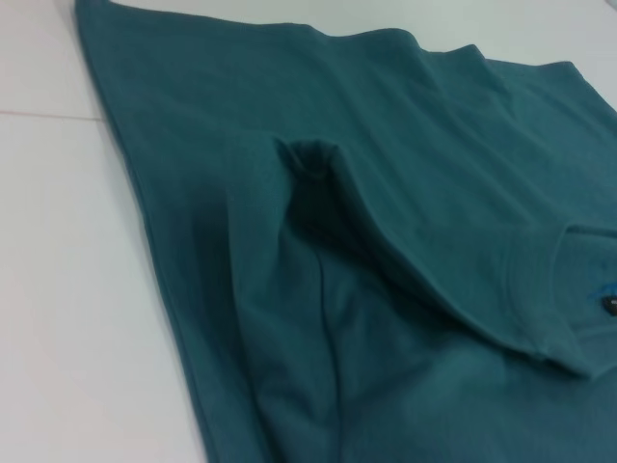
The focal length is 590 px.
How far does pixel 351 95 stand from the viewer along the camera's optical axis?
17.15 inches

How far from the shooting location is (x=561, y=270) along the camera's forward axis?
0.356 meters

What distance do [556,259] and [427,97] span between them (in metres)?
0.174

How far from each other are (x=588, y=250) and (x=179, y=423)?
0.271m

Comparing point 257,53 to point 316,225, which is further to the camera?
point 257,53

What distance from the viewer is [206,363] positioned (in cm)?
23.8

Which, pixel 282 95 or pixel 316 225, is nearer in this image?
pixel 316 225

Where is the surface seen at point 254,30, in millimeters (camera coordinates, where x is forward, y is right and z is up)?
(449, -36, 156)

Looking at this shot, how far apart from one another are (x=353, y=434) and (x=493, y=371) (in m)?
0.085

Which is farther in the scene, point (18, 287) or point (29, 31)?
point (29, 31)

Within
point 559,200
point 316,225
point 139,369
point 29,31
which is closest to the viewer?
point 139,369

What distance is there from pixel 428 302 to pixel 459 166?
17.2 centimetres

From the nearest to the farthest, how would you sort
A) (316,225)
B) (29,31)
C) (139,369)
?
(139,369)
(316,225)
(29,31)

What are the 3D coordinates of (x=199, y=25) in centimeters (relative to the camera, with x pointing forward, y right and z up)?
(42.3, -7.4, 15.0)

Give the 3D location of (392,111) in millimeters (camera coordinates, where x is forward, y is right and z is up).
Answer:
(439, 68, 93)

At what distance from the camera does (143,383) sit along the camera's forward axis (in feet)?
0.743

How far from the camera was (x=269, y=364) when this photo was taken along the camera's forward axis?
237mm

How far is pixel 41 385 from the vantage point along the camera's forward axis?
21.2 centimetres

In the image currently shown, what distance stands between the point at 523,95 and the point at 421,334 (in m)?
0.355

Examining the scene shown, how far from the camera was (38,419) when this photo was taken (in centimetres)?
20.4

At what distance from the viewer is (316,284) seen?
0.881 feet

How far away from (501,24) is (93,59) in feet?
1.660

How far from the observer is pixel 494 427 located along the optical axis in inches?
10.21
